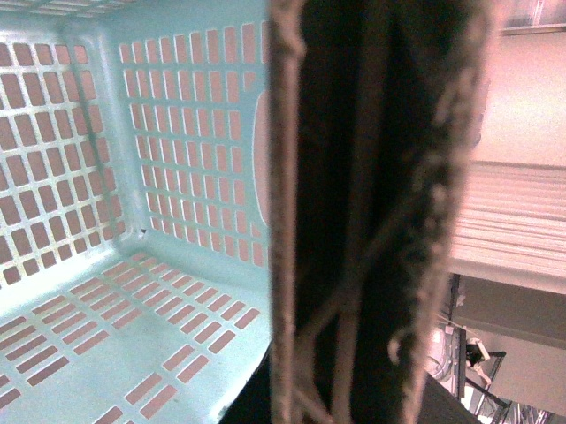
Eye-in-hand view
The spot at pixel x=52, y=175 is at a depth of 286 mm.
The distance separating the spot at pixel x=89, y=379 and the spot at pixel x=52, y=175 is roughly 163 mm.
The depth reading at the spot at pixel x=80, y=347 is 255 mm.
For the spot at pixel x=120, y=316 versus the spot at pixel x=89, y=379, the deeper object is the spot at pixel x=120, y=316.
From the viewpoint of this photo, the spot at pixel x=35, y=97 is 264 mm away.
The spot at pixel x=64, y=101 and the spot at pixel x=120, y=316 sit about 179 mm from each other.
